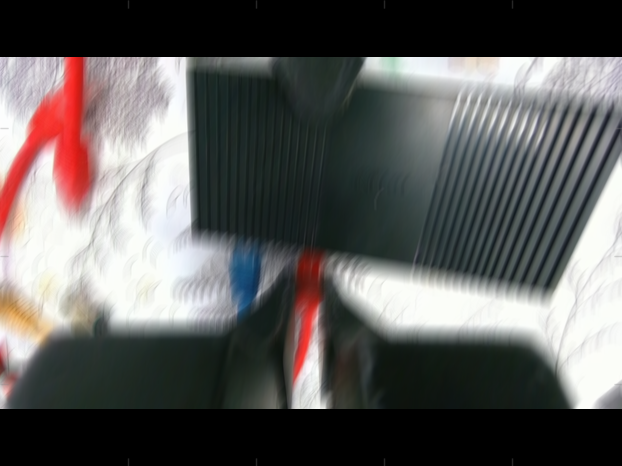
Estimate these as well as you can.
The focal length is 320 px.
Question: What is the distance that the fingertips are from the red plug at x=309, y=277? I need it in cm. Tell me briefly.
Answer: roughly 1.0 cm

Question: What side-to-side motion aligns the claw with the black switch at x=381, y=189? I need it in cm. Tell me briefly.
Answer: 2.6 cm right or so.

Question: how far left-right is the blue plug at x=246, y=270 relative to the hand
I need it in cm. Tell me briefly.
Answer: 2.8 cm left or so.

